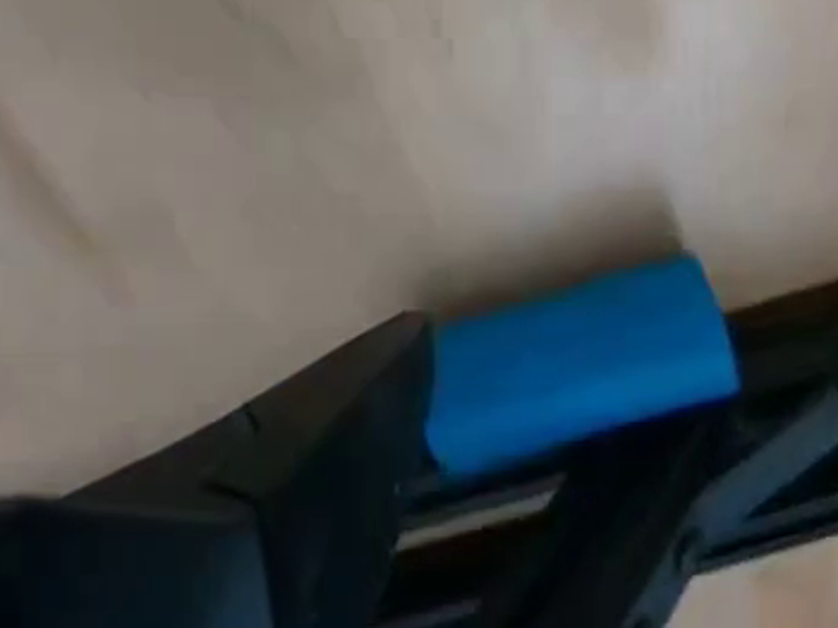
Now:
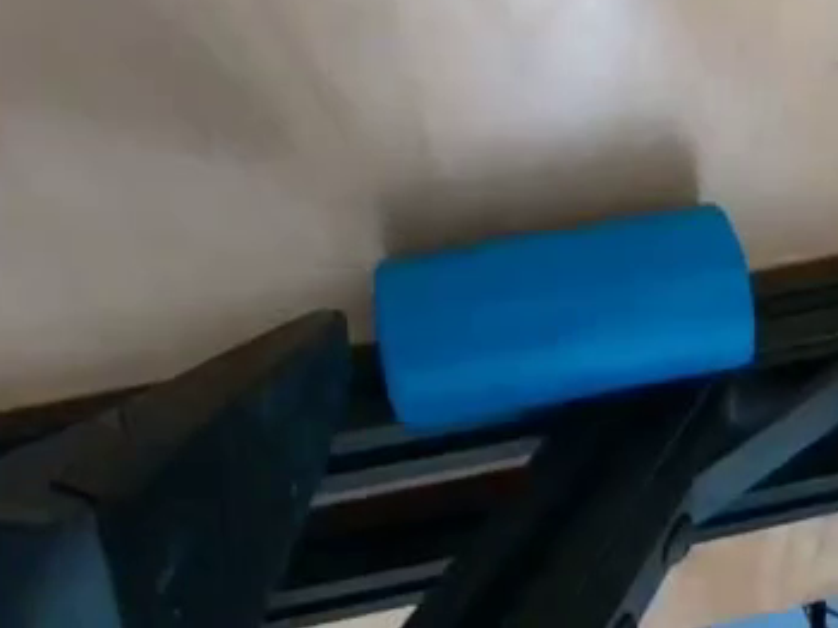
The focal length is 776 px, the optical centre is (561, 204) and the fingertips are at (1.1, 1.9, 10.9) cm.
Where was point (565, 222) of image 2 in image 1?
[565, 280]
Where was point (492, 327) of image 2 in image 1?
[505, 381]
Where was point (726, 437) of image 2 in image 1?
[722, 461]
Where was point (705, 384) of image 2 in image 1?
[700, 414]
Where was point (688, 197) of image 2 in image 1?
[670, 245]
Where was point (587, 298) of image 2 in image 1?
[580, 347]
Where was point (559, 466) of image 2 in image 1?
[578, 496]
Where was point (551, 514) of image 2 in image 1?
[572, 537]
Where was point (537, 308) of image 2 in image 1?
[540, 360]
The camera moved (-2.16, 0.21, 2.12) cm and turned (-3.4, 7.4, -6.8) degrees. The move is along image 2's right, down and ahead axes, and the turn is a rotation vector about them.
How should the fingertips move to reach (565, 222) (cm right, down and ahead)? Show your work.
In image 1: (565, 280)
Lens distortion: small
Without the rotation = (565, 280) rotated by (3.4, -7.4, 6.8) degrees = (458, 228)
Shift in x = 458 − 565 = -107 px
Pixels from centre = 458 − 561 = -103 px
Depth = (focal length × move right − pixels from centre × move ahead) ÷ shift = (776 × (-2.16) − (-103) × 2.12) ÷ (-107) = (-1676.16 − (-218.36)) ÷ (-107) = -1457.8 ÷ (-107) = 13.6 cm
Right of the camera = (x − centre x) × depth ÷ focal length = (565 − 561) × 13.6 ÷ 776 = 0.1 cm
Down from the camera = (y − centre y) × depth ÷ focal length = (222 − 204) × 13.6 ÷ 776 = 0.3 cm
From the fingertips = (right, down, depth) − fingertips = (0.1, 0.3, 13.6) − (1.1, 1.9, 10.9) = (-1.0, -1.6, 2.7) cm
Between the fingers? no
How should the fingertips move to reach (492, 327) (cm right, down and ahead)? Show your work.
In image 1: (505, 381)
Lens distortion: small
Without the rotation = (505, 381) rotated by (3.4, -7.4, 6.8) degrees = (386, 322)
Shift in x = 386 − 492 = -106 px
Pixels from centre = 386 − 561 = -175 px
Depth = (focal length × move right − pixels from centre × move ahead) ÷ shift = (776 × (-2.16) − (-175) × 2.12) ÷ (-106) = (-1676.16 − (-371)) ÷ (-106) = -1305.16 ÷ (-106) = 12.3 cm
Right of the camera = (x − centre x) × depth ÷ focal length = (492 − 561) × 12.3 ÷ 776 = -1.1 cm
Down from the camera = (y − centre y) × depth ÷ focal length = (327 − 204) × 12.3 ÷ 776 = 1.9 cm
From the fingertips = (right, down, depth) − fingertips = (-1.1, 1.9, 12.3) − (1.1, 1.9, 10.9) = (-2.2, 0.0, 1.4) cm
Between the fingers? maybe
